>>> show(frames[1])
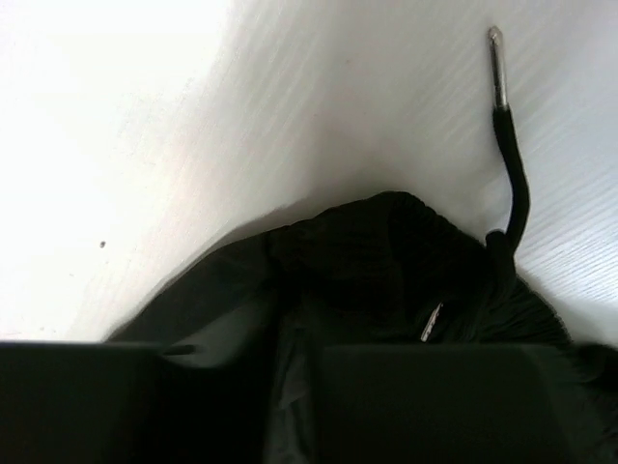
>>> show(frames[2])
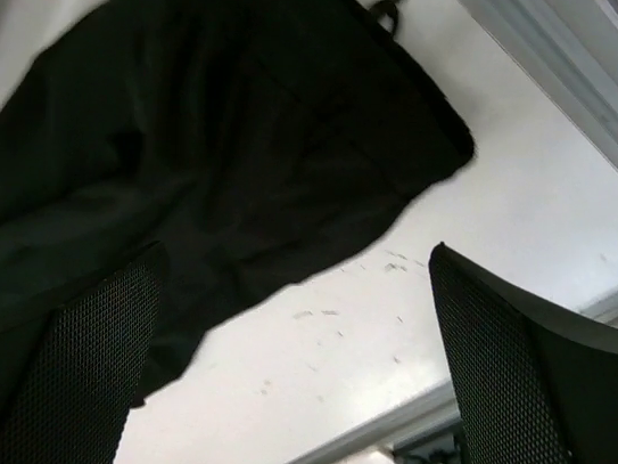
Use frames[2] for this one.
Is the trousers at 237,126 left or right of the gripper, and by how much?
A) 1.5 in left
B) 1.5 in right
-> A
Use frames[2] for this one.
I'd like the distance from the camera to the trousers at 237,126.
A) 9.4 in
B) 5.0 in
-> A
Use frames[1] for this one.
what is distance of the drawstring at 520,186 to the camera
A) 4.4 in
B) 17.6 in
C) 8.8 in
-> A
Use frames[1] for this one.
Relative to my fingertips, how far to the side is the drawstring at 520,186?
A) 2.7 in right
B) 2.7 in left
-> A
